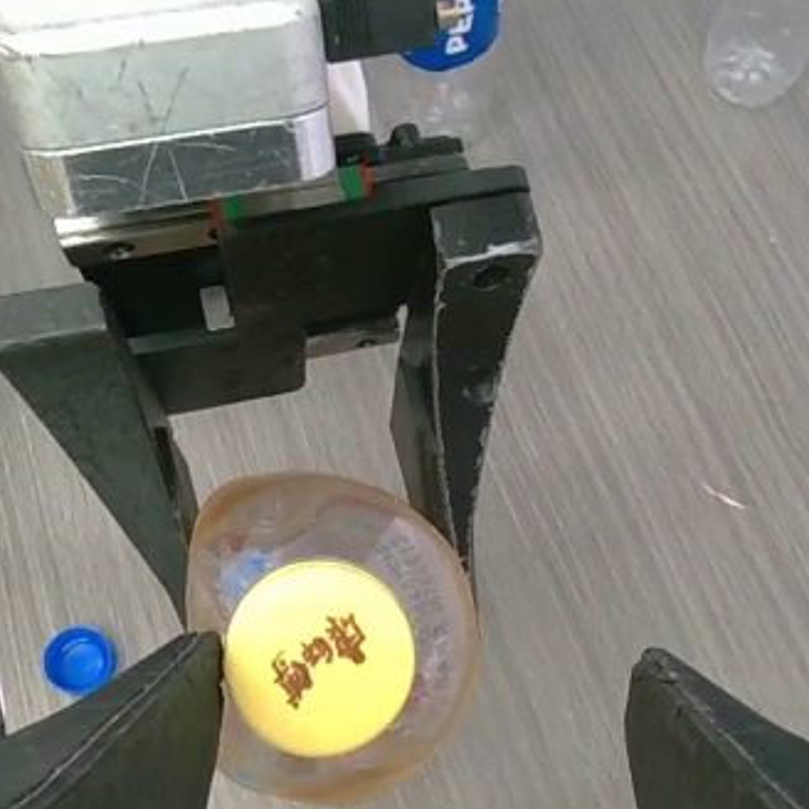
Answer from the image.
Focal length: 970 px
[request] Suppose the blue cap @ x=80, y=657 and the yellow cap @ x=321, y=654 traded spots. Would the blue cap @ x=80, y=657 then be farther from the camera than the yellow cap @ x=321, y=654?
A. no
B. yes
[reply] A.
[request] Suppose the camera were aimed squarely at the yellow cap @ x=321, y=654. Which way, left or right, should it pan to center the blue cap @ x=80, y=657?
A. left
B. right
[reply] A.
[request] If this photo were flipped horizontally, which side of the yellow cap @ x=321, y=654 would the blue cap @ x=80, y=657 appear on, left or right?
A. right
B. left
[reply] A.
